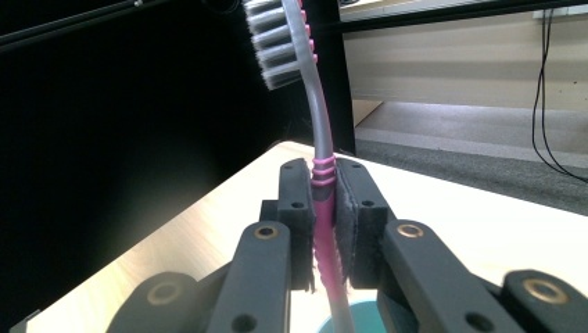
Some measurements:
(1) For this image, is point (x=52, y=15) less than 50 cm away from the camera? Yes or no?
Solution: No
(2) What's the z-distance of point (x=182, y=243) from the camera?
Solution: 47.3 cm
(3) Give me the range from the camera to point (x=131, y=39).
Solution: 102.4 cm
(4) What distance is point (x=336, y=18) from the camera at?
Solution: 118.8 cm
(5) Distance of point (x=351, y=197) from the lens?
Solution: 8.2 cm
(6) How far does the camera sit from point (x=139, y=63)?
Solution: 105.5 cm
